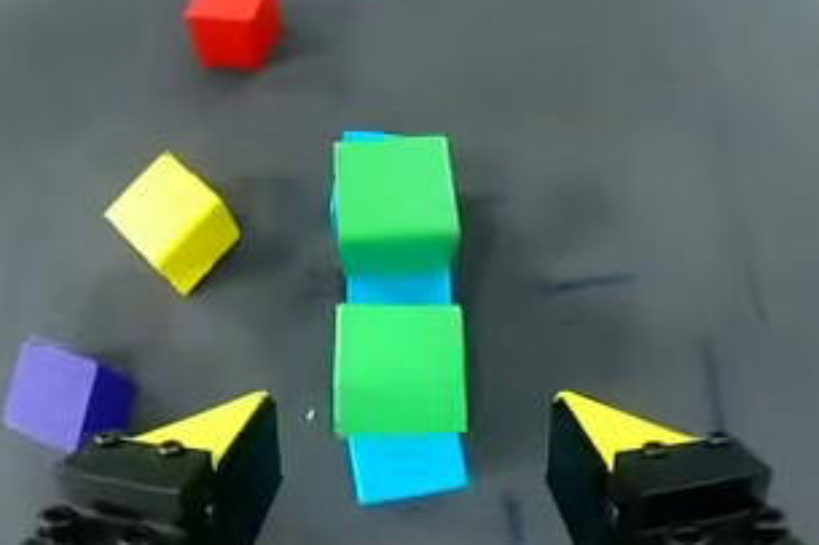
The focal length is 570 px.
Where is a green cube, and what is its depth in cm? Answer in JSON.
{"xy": [396, 353], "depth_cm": 12.4}
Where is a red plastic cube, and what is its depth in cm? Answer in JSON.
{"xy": [234, 9], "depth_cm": 20.7}
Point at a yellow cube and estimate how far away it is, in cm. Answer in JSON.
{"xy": [167, 210], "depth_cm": 16.5}
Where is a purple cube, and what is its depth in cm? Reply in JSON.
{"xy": [68, 398], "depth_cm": 13.4}
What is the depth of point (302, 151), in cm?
21.4
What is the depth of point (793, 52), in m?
0.273
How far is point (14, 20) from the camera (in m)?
0.238
